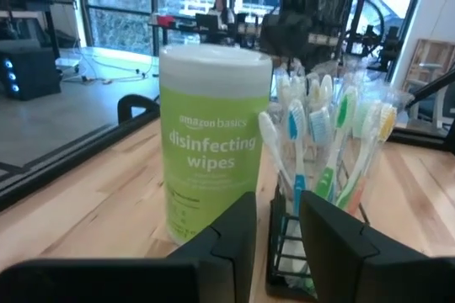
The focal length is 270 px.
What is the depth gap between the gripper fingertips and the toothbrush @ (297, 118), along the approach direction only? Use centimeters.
12.0 centimeters.
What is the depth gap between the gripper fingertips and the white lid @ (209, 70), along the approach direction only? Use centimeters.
13.1 centimeters.
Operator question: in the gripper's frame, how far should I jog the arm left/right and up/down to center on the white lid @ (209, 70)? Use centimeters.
4.7 centimeters to the left, then 4.4 centimeters up.
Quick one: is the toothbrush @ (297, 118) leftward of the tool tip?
Nope.
